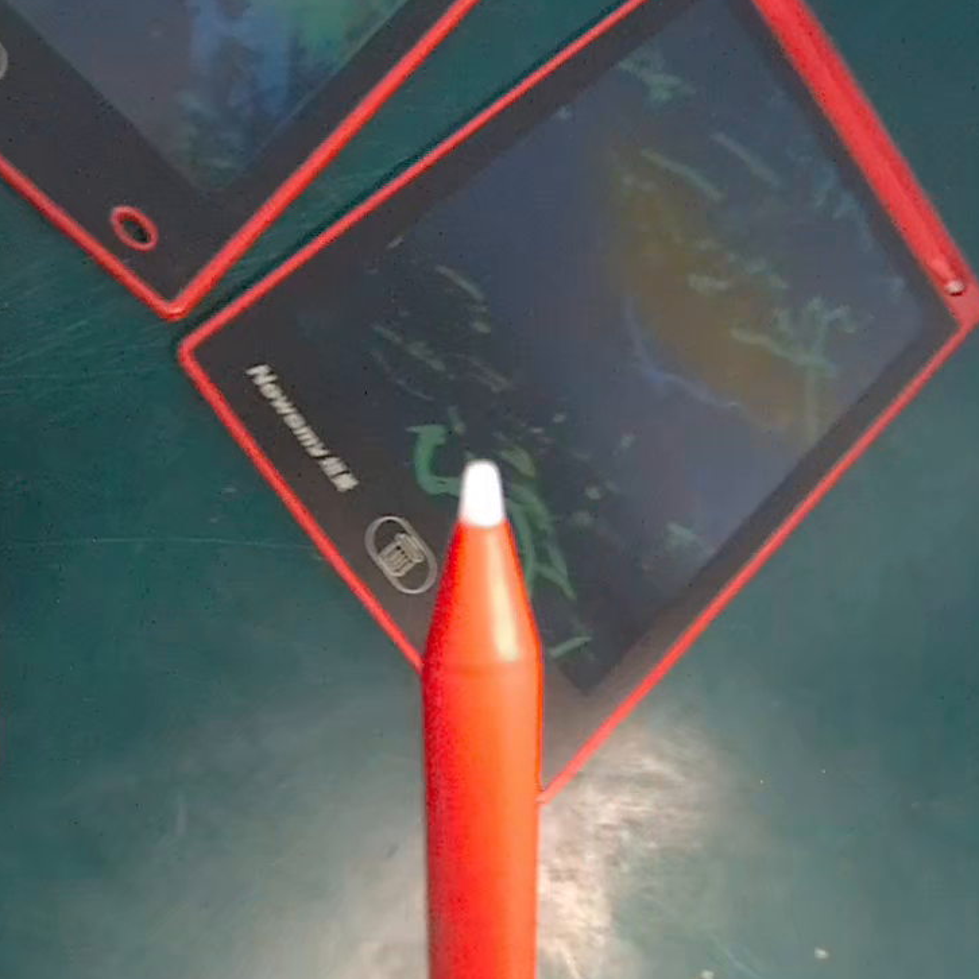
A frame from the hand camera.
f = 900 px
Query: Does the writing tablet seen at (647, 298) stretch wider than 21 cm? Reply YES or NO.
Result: NO.
